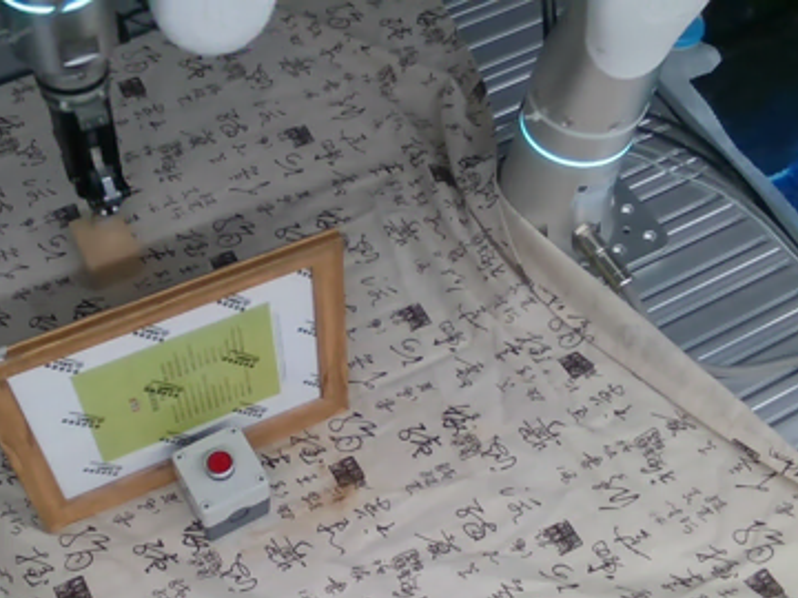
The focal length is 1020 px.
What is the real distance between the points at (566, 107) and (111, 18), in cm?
44.9
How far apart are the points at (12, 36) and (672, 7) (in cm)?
58.2
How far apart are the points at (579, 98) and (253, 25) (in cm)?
37.2
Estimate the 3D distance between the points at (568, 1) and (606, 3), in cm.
7.1
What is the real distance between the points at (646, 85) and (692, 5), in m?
0.101
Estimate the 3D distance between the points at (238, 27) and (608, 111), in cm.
41.5
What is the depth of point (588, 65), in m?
0.968
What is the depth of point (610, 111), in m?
1.014
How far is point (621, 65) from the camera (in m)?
0.959
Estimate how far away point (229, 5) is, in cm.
77.1
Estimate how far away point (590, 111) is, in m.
1.015
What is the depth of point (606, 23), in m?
0.906
